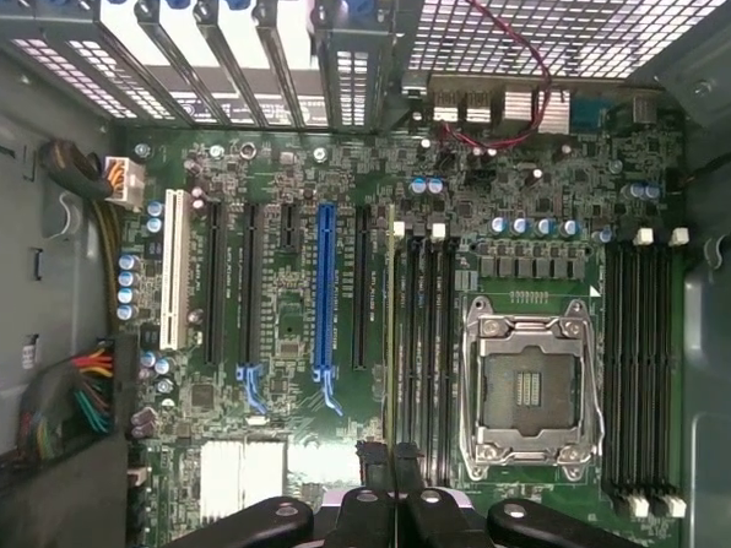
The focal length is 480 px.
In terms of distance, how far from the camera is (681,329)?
0.279 m

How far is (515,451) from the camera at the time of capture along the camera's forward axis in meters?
0.269

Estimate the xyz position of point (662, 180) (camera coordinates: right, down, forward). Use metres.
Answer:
(0.175, -0.055, 0.283)

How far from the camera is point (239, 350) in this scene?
0.265 metres

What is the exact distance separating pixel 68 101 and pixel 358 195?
15.2cm

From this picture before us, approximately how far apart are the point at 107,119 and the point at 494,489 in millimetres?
299

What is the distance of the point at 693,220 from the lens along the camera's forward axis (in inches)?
10.82

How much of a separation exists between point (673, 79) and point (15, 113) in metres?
0.293

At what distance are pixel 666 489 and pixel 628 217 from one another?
0.155 m

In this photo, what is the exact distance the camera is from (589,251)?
0.278 metres

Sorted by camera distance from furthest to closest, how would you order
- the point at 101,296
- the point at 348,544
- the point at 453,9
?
the point at 101,296, the point at 453,9, the point at 348,544

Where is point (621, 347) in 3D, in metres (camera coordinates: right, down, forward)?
(0.147, 0.042, 0.276)

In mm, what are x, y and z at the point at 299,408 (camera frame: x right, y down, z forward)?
(-37, 76, 271)

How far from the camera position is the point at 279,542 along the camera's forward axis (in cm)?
8.4

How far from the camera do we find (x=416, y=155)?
27.9 centimetres

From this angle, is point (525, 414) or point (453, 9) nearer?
point (453, 9)

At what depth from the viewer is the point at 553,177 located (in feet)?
0.921

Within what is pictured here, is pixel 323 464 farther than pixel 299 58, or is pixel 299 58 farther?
pixel 323 464

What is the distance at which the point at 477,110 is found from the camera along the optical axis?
265mm

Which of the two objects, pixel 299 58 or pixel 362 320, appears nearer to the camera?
pixel 299 58

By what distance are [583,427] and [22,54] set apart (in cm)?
32.3

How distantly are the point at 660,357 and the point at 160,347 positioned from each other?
0.929 ft

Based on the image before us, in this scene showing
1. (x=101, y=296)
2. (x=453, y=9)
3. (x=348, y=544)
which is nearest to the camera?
(x=348, y=544)
